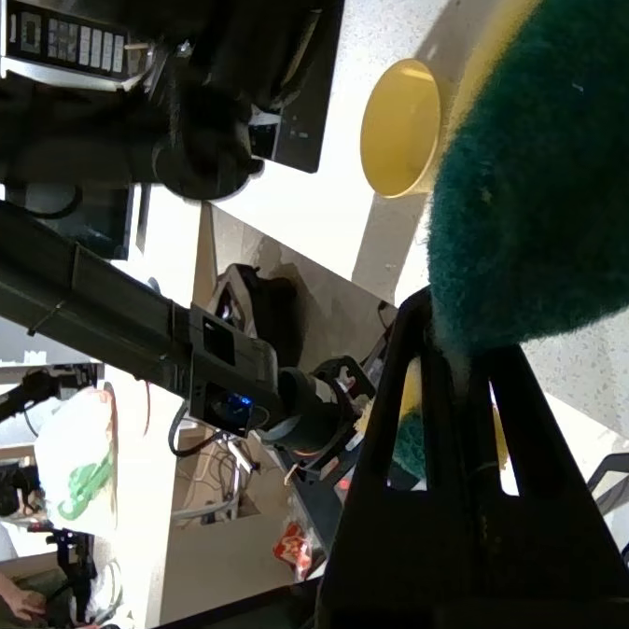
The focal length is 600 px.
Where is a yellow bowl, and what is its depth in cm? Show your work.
Location: (404, 108)
Edge pixels: (394, 197), (410, 60)
Span in the image = √((410 - 394)² + (197 - 60)²) = 138 px
Real span ≈ 12.5 cm
Depth = focal length × real span / span in the image = 600 × 12.5 / 138 = 54.3 cm
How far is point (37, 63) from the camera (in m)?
1.064
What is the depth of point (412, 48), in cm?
60.0
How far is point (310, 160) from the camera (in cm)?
76.0
